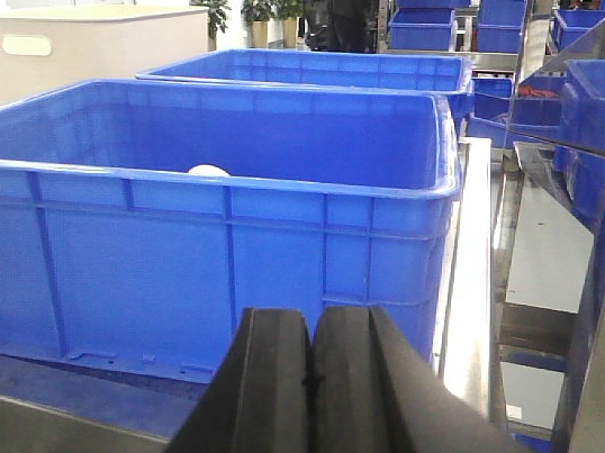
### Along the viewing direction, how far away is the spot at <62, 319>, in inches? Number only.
16.8

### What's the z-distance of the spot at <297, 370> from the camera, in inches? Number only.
3.6

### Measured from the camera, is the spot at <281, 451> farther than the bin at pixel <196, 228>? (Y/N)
N

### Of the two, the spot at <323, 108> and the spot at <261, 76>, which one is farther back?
spot at <261, 76>

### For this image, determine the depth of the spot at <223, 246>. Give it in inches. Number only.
14.7

